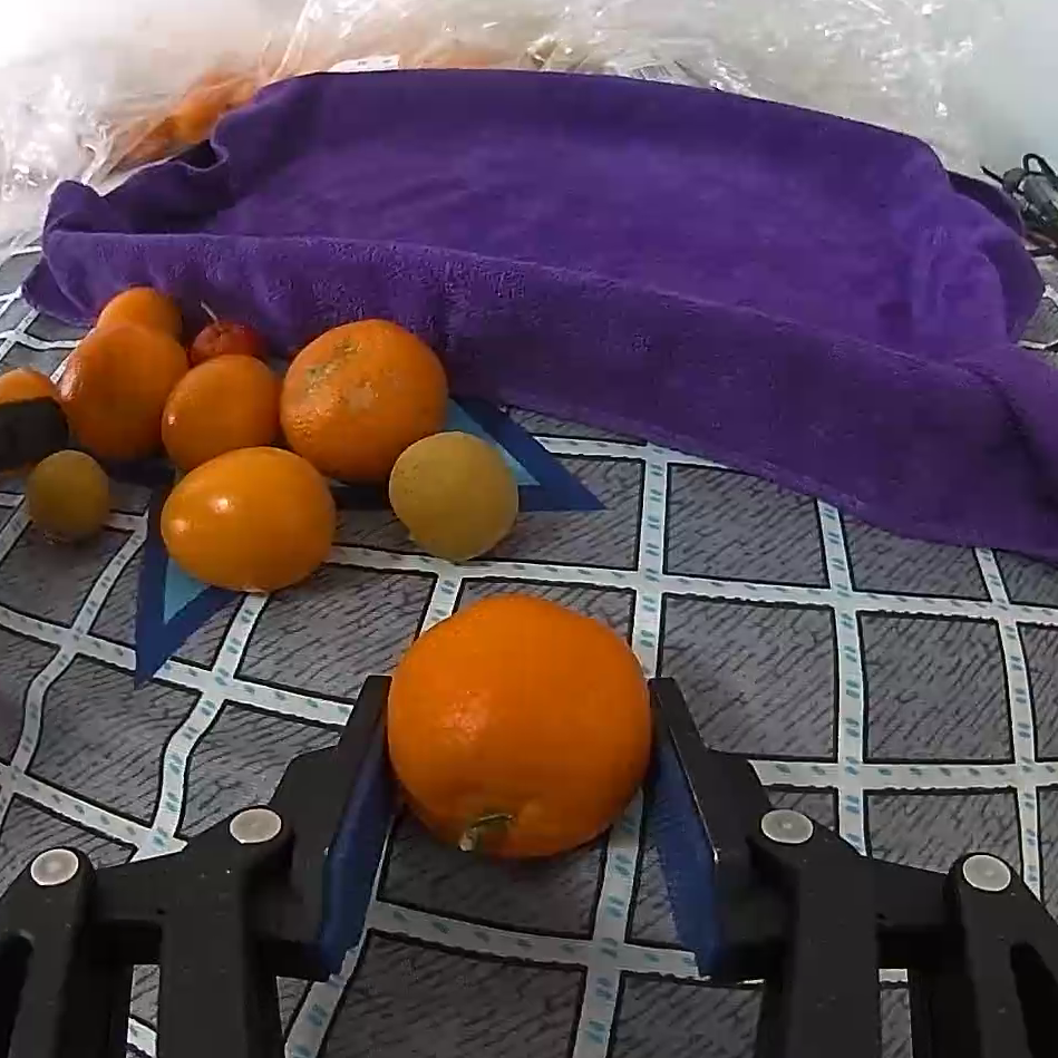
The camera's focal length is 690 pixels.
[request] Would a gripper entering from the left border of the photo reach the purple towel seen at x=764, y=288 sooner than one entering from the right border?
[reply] no
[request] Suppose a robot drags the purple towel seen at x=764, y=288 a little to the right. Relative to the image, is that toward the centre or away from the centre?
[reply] away from the centre
